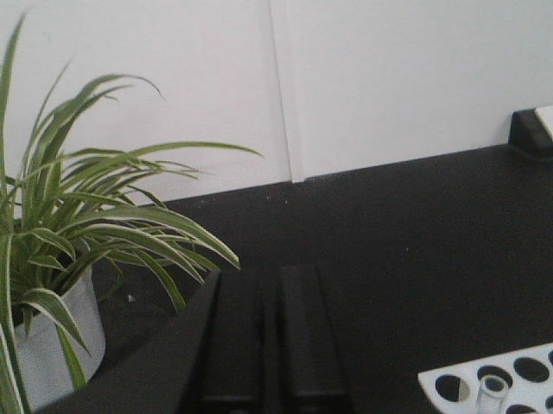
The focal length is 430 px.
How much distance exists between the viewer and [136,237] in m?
0.36

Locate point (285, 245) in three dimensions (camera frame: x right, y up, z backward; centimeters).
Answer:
(2.8, -8.5, -64.8)

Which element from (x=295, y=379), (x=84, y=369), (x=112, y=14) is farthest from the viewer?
(x=112, y=14)

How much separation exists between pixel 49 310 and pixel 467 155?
2.518ft

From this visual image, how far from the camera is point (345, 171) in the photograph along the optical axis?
84.3 cm

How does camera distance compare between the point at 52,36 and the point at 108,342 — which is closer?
the point at 108,342

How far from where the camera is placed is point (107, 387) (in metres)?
0.07

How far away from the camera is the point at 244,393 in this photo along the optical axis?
75 mm

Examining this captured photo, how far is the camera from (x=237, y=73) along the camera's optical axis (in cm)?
73.1

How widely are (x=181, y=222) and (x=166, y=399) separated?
0.32 m

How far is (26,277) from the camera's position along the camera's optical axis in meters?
0.38

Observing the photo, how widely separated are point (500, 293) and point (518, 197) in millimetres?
239

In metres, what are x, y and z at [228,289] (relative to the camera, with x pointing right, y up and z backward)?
(-0.010, -0.025, -0.106)

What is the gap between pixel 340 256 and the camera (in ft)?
1.99

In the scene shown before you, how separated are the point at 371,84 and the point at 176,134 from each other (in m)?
0.36

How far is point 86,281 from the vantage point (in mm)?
446

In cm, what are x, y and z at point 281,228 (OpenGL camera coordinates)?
(2.3, -6.3, -69.1)

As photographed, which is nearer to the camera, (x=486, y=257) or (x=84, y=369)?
(x=84, y=369)

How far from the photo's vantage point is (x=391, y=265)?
57.8cm

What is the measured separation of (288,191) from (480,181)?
1.095ft

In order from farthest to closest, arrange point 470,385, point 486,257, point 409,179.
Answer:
point 409,179 > point 486,257 > point 470,385

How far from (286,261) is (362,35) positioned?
0.41 m

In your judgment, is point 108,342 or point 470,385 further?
point 108,342
